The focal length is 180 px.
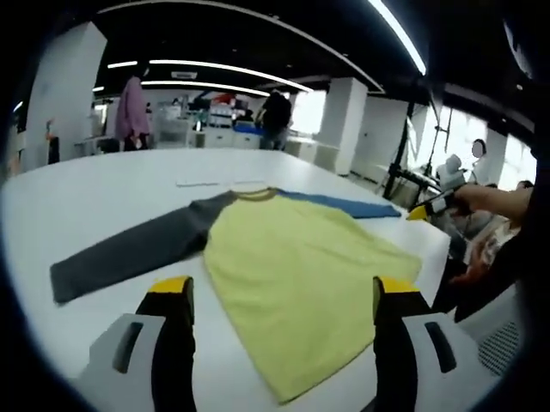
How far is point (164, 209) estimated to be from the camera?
33.0cm

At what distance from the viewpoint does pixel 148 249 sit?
217 millimetres

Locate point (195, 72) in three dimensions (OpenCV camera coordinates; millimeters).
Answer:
(-2609, -3910, 3982)

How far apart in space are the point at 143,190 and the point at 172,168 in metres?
0.218

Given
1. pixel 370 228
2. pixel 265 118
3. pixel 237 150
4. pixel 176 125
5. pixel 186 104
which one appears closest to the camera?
pixel 370 228

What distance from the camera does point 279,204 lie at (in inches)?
17.43

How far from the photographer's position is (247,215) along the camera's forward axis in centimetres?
36.4

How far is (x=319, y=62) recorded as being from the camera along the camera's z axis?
3268mm

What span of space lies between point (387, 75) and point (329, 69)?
1.427m

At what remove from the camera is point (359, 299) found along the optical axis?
0.205 metres

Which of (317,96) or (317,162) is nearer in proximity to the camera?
(317,162)

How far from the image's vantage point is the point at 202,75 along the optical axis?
422.9cm

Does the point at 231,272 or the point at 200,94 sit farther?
the point at 200,94

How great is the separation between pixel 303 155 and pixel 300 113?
2799 mm

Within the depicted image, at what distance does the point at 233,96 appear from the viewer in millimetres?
4876

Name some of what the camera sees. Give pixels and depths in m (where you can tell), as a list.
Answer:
- white table [94,202]
- grey sleeve [129,253]: 0.193 m
- blue sleeve [344,204]: 0.523 m

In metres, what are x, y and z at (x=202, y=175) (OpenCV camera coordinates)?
(-0.264, -0.090, 0.559)

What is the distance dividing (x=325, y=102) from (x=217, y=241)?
492.2 centimetres
